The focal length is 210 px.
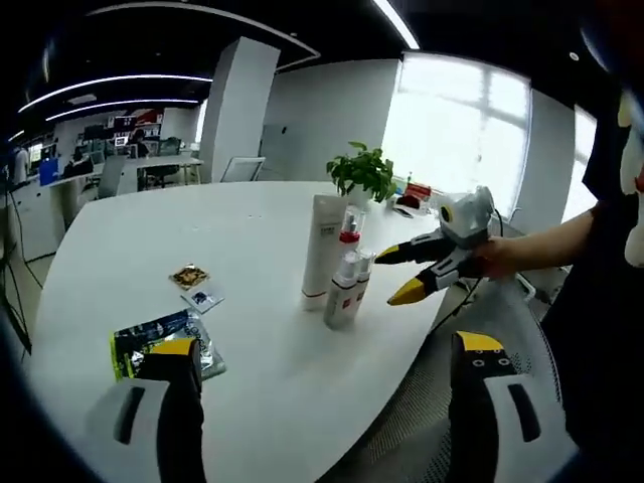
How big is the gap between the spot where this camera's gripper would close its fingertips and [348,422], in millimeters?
164

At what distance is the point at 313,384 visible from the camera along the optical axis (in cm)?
21.8

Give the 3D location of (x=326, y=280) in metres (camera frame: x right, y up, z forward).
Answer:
(-0.001, -0.062, 0.333)

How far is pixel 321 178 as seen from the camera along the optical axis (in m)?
3.003

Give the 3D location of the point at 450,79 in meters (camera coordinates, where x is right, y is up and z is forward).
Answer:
(1.487, 1.939, 1.682)

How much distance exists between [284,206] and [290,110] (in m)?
3.014

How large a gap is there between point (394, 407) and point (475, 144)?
2.557 metres

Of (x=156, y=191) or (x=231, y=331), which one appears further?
(x=156, y=191)

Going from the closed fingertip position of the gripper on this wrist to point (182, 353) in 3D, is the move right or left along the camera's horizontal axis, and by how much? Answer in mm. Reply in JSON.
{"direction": "left", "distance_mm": 65}

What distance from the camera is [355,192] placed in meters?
1.103

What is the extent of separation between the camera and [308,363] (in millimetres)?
247

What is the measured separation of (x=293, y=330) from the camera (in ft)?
0.975

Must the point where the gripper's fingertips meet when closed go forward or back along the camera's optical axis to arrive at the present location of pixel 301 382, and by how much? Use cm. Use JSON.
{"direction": "forward", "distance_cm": 9.3}

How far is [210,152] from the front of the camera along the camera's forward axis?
2.383 metres

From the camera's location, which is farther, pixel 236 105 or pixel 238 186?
pixel 236 105

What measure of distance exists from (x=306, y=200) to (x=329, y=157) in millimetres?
2074

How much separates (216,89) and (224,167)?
4.003 feet

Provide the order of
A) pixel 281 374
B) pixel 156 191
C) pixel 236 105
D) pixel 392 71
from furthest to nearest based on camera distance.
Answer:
pixel 236 105 → pixel 392 71 → pixel 156 191 → pixel 281 374

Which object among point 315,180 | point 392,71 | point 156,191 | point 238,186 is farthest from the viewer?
point 315,180

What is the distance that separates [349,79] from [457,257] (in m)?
3.147

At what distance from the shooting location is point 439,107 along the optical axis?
6.185ft

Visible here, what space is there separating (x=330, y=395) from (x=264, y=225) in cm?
53.2

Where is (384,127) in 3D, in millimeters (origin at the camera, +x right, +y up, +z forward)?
(721, 1414, 2317)

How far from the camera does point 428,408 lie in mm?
191

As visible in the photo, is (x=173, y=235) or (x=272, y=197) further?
(x=272, y=197)

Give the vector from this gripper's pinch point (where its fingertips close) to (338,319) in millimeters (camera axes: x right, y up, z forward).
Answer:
(20, -69, 183)

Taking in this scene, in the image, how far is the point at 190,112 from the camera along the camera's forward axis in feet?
14.056
